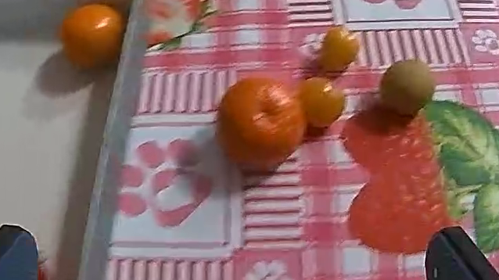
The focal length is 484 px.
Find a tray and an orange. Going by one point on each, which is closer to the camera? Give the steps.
Tray: at (101, 182), depth ~ 18.7 cm
Orange: at (91, 35), depth ~ 23.8 cm
Comparison: 18.7 < 23.8
Closer to the camera: tray
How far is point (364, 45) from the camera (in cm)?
25.4
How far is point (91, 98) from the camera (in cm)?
24.9
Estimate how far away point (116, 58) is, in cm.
25.8
